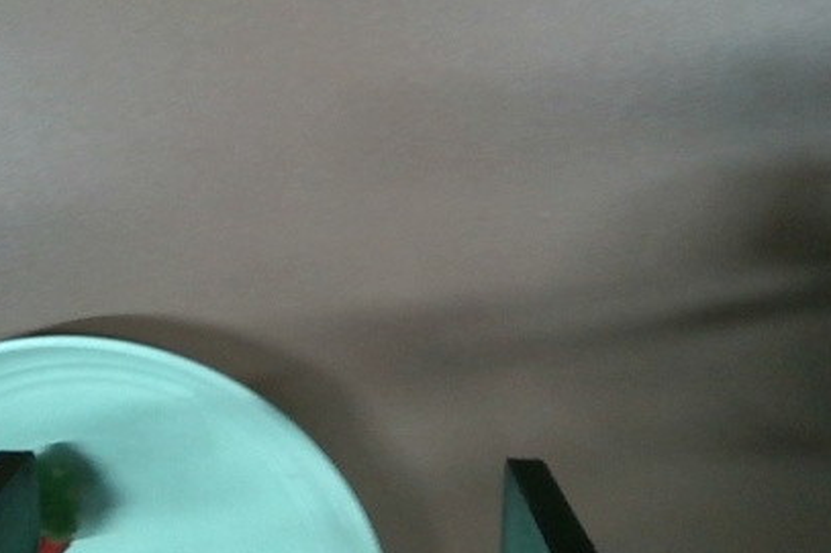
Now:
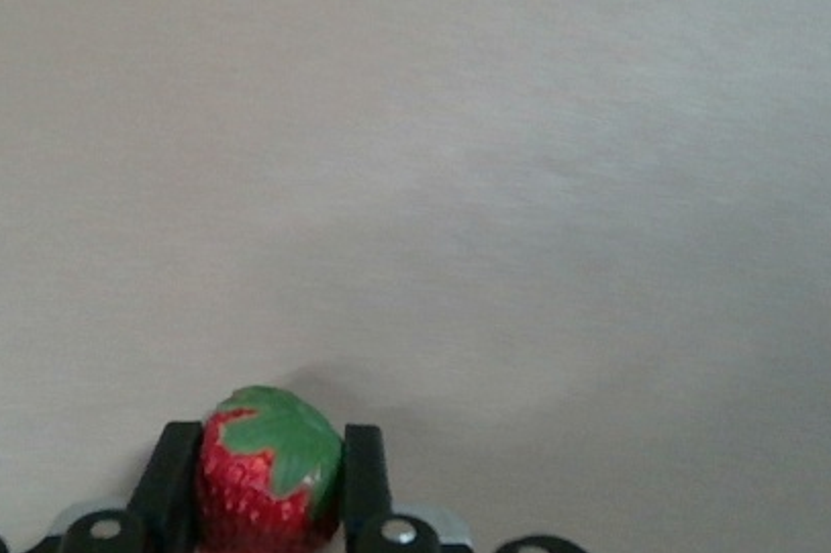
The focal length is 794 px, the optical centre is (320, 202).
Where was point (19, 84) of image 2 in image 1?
out of view
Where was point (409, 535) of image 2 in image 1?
on the gripper
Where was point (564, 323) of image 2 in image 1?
out of view
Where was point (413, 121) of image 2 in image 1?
out of view
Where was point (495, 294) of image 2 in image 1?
out of view
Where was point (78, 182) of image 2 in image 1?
out of view
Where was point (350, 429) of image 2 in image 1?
on the gripper
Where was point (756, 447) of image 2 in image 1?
out of view
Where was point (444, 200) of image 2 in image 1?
out of view
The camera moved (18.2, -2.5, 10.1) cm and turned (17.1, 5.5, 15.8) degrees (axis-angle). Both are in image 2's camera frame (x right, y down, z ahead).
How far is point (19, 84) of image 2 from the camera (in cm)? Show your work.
In image 1: out of view, so can't triangulate
Depth ≈ 18.2 cm
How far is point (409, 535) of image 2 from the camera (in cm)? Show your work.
In image 1: it moves with the camera, so can't triangulate
Depth ≈ 11.7 cm
